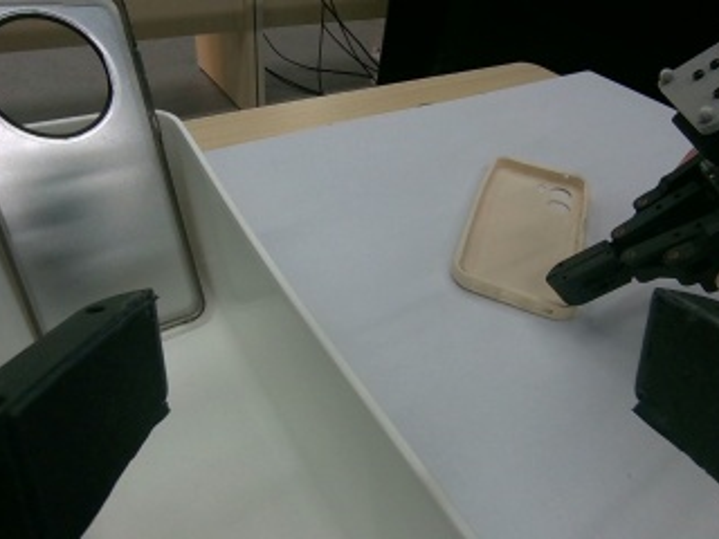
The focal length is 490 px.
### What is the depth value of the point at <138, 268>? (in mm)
Roughly 251 millimeters

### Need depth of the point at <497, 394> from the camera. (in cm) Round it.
Roughly 26 centimeters

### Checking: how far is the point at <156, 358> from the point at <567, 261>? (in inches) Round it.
Roughly 10 inches

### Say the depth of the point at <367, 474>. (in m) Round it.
Roughly 0.15 meters

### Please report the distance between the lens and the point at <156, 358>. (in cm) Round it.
Roughly 9 centimeters

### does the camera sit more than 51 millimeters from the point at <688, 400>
Yes

